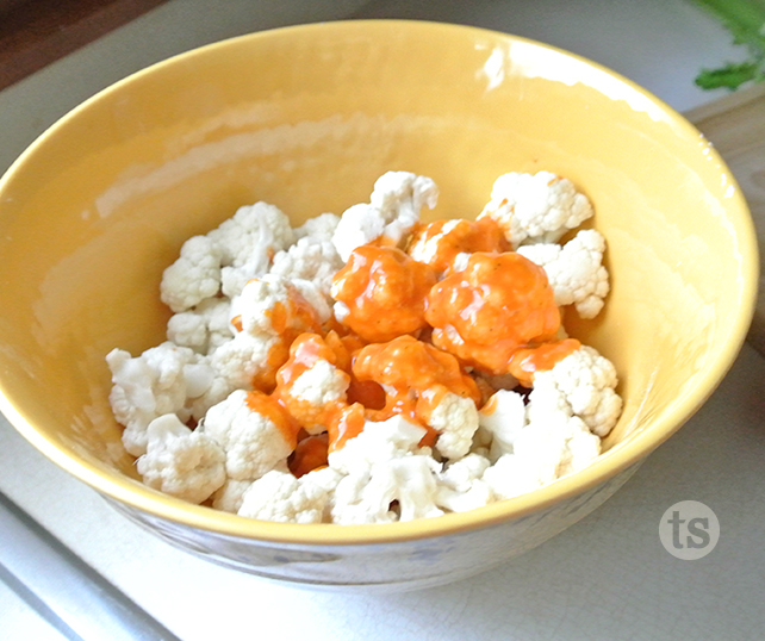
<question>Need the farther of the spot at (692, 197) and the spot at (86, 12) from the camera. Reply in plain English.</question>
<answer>Comparing the spot at (86, 12) and the spot at (692, 197), the more distant object is the spot at (86, 12).</answer>
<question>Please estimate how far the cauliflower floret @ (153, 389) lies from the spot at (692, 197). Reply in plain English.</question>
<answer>The straight-line distance between the cauliflower floret @ (153, 389) and the spot at (692, 197) is 22.0 cm.</answer>
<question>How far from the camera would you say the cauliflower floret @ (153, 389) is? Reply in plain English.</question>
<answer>The camera's distance to the cauliflower floret @ (153, 389) comes out to 43.0 cm.</answer>
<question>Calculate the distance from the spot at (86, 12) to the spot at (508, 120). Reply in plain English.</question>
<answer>The distance of the spot at (86, 12) from the spot at (508, 120) is about 19.6 cm.</answer>
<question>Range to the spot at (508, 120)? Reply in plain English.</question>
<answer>The distance between the lens and the spot at (508, 120) is 47.9 cm.</answer>
